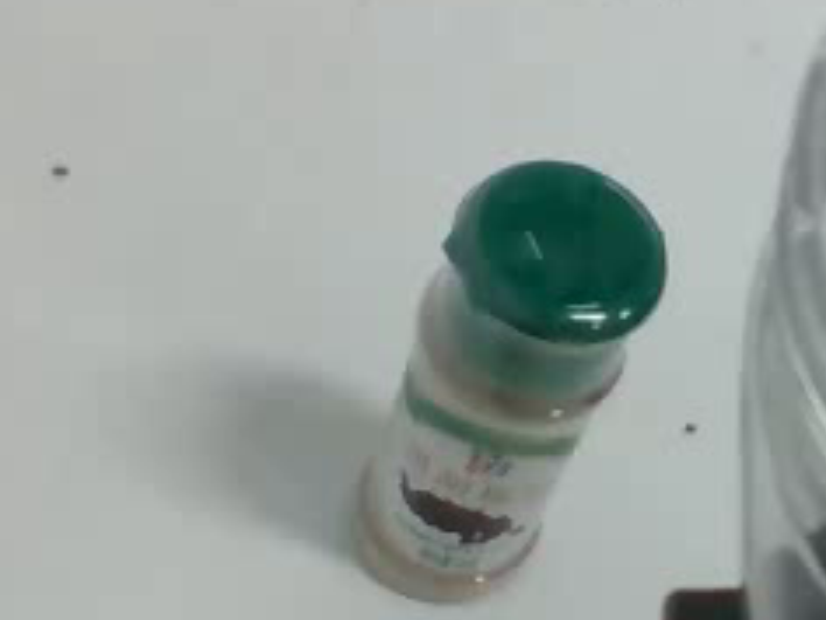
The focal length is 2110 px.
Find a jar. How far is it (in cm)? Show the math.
Location: (554, 271)
Edges: (417, 340), (586, 425)
Size in the image = √((586 − 417)² + (425 − 340)²) = 189 px
Physical size ≈ 3.4 cm
Depth = focal length × physical size ÷ size in the image = 2110 × 3.4 ÷ 189 = 38.0 cm
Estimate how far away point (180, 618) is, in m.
0.412
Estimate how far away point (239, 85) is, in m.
0.480
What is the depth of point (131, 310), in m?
0.443
